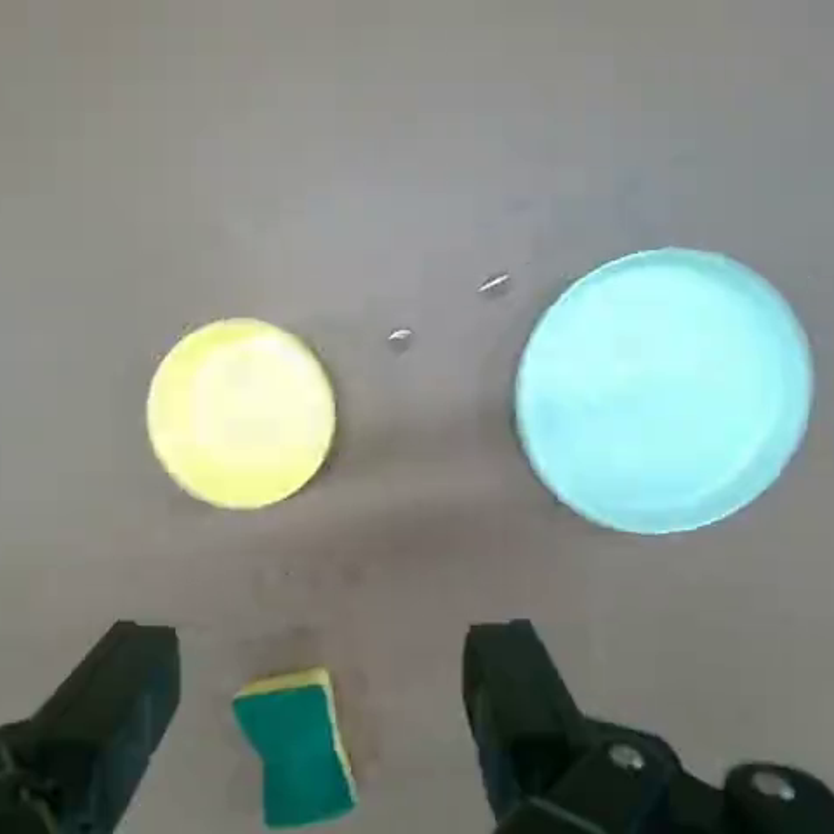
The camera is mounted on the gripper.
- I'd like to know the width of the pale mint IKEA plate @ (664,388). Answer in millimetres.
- It's about 186 mm across.
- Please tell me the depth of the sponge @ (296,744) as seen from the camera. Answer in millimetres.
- The sponge @ (296,744) sits about 470 mm away.
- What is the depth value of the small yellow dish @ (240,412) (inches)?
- About 18.3 in.
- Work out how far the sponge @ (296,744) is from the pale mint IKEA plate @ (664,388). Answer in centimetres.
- Best guess: 35.2 cm.
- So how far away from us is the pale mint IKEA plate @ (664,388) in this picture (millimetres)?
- It's about 446 mm away.
